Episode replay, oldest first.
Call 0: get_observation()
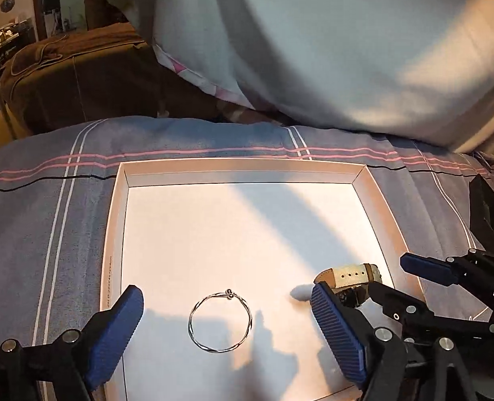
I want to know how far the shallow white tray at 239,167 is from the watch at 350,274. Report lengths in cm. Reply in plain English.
I'd say 15 cm.
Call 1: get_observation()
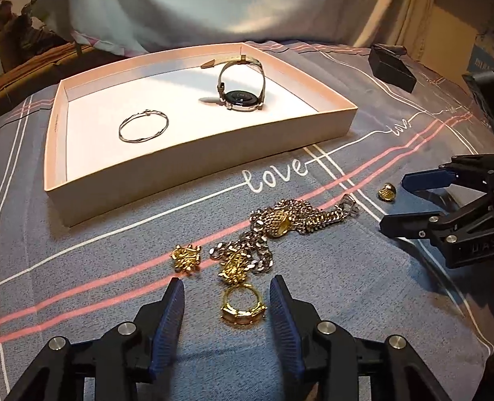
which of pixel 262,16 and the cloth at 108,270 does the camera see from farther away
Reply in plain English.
pixel 262,16
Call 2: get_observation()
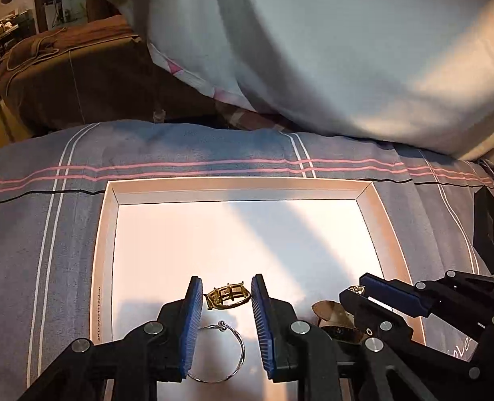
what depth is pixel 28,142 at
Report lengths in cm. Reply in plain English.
I'd estimate 27 cm.
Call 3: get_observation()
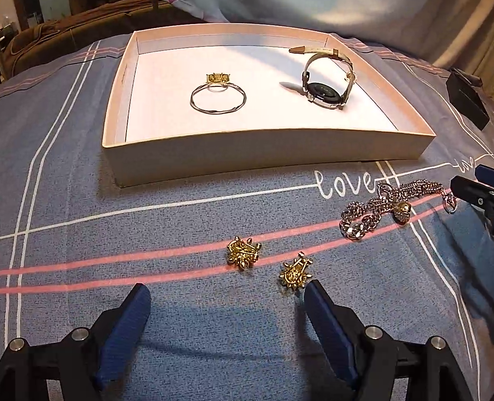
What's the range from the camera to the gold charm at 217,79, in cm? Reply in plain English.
It's 22 cm away.
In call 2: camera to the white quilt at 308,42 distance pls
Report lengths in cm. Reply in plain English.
The camera is 26 cm from the white quilt at 308,42.
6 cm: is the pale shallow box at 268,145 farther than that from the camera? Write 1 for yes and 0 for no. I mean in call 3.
1
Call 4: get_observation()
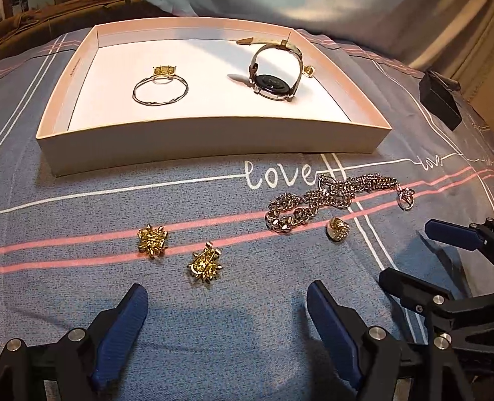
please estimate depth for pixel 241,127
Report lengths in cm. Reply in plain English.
It's about 16 cm away.
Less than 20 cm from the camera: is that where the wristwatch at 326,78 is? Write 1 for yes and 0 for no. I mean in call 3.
0
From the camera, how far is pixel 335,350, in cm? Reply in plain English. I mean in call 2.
Its depth is about 6 cm.
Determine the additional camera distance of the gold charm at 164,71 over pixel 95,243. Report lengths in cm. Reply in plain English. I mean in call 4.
I'd say 9 cm.
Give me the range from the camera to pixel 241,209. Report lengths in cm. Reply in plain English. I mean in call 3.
15 cm, roughly.
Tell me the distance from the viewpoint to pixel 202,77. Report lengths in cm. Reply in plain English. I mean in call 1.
About 32 cm.
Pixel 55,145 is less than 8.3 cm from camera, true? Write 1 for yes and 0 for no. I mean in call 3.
0
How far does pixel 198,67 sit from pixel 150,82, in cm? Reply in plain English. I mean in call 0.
The distance is about 61 cm.
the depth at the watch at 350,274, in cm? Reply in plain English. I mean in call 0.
17 cm or so.
